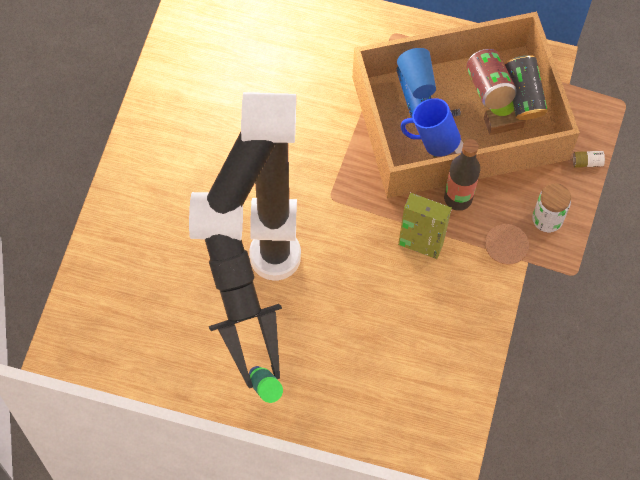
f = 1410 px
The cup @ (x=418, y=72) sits 2.9 m from the camera.
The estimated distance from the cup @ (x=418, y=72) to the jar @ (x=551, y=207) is 0.4 m.
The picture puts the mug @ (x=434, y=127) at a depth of 2.9 m.
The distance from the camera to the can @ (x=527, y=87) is 2.9 m.
